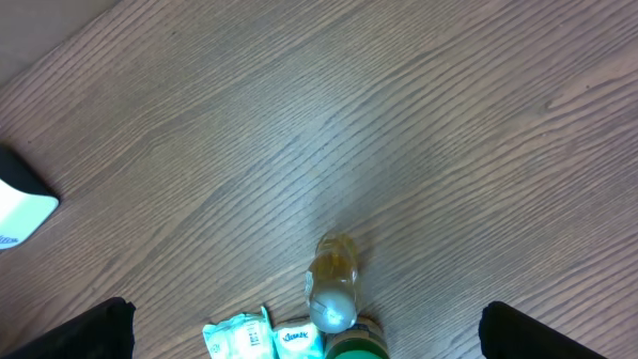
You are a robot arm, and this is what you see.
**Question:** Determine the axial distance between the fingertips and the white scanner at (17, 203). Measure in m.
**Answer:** 0.258 m or so.

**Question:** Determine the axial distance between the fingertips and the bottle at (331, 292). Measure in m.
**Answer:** 0.110 m or so.

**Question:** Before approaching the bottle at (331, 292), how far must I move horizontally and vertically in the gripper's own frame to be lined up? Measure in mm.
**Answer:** It's 10 mm right and 86 mm down.

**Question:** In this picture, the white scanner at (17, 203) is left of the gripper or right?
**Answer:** The answer is left.

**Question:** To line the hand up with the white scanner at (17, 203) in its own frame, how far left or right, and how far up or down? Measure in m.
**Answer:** Go 0.324 m left and 0.096 m down.

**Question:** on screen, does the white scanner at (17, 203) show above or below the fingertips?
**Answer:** The white scanner at (17, 203) appears above the fingertips in the image.

